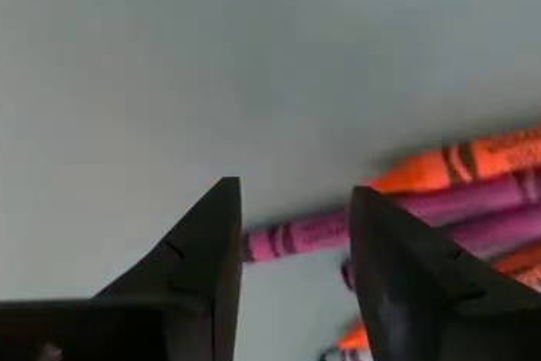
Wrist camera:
Which side of the frame should the arm head for if it wants to avoid the purple crayon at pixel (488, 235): right or left?
Left.

From the camera's view, which side of the purple crayon, left or right, is farther from the gripper?
Right.

